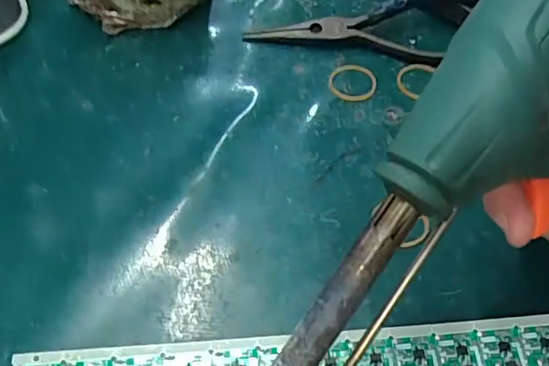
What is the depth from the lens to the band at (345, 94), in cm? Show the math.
Edge pixels: (328, 82), (377, 82)
Actual span parallel to the image plane ≈ 3.0 cm
Span in the image = 377 - 328 = 49 px
Focal length ≈ 540 px
Depth = focal length × actual span / span in the image = 540 × 3.0 / 49 = 33.1 cm
